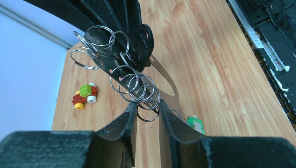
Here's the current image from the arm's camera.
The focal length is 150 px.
Pixel 211,46 sits 0.336 meters from the camera.
The vector from pixel 95,77 to pixel 93,159 has a length of 0.546 meters.
The distance from the camera to pixel 223,70 is 0.304 meters.
Of the two, pixel 71,75 and pixel 95,77, the farther is pixel 71,75.
Pixel 72,45 appears at a camera distance of 0.826 meters.
Seen from the camera, pixel 93,159 lies at a depth of 0.033 meters.
